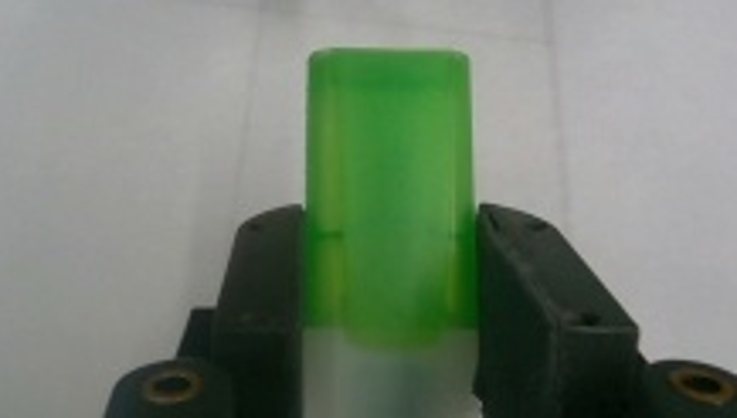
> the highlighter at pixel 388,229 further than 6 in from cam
no
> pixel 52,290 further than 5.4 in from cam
yes
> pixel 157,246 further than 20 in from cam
no
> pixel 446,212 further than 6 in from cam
no
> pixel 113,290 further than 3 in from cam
yes
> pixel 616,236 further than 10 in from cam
no
